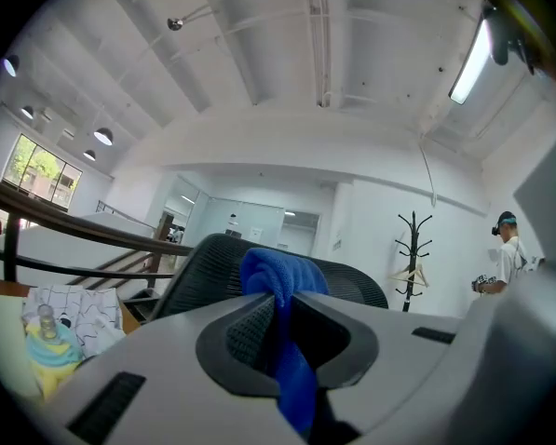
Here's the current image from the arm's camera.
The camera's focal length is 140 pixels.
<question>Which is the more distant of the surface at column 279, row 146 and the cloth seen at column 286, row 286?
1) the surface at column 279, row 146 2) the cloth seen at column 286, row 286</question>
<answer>1) the surface at column 279, row 146</answer>
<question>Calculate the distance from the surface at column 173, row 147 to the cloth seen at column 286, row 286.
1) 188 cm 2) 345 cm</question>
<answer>2) 345 cm</answer>
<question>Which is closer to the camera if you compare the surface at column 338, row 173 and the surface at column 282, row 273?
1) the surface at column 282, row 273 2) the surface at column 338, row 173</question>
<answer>1) the surface at column 282, row 273</answer>
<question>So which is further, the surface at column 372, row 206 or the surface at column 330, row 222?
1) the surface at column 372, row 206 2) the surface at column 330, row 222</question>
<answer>2) the surface at column 330, row 222</answer>
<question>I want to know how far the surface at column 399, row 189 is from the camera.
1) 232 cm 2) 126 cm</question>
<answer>2) 126 cm</answer>
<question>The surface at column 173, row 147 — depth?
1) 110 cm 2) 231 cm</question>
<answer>2) 231 cm</answer>
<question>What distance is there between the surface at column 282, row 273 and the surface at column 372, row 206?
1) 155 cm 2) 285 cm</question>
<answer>1) 155 cm</answer>
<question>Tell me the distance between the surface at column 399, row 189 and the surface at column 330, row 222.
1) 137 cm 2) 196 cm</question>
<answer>2) 196 cm</answer>
